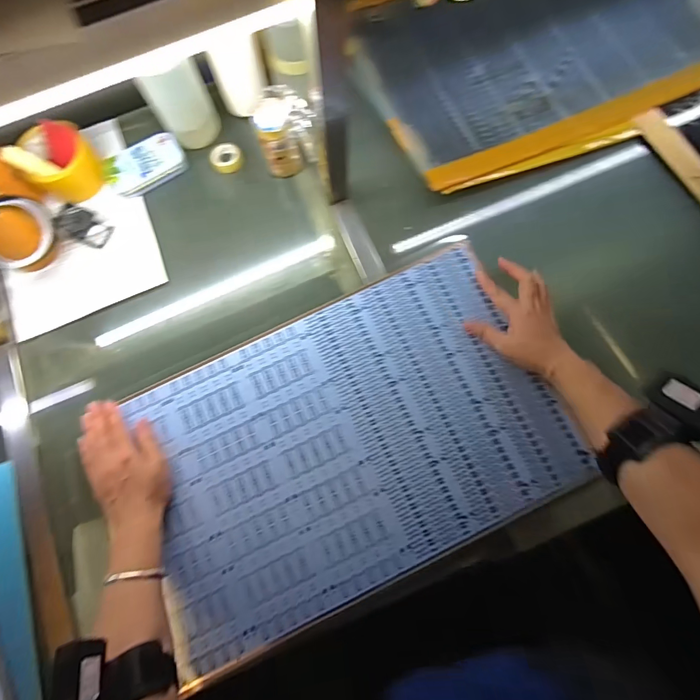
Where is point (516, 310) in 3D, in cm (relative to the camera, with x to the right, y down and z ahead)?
(20.8, -5.1, 48.9)

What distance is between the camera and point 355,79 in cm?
58.3

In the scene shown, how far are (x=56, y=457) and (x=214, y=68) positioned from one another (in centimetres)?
56.3

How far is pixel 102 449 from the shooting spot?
475 mm

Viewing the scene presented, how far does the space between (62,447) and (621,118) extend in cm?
93.6

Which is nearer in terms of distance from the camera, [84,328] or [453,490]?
[453,490]

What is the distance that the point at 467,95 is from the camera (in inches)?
22.93

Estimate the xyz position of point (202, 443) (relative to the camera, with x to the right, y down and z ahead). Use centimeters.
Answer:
(-18.8, 11.7, 49.6)

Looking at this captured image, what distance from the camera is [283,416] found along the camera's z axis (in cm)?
49.6

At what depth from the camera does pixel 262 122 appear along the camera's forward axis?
1.508 feet

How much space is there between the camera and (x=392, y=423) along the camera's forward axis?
1.626 ft

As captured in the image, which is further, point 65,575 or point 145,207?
point 145,207

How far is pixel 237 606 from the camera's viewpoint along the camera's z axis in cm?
47.0

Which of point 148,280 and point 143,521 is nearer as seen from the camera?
point 143,521

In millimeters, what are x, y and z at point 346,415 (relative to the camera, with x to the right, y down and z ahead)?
(-6, 80, 498)

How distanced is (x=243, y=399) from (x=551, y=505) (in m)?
0.40

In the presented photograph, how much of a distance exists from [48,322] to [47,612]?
0.35m

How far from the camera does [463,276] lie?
527mm

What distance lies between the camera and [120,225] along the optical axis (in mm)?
547

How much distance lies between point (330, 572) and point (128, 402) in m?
0.33

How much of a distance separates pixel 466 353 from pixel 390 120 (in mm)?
370
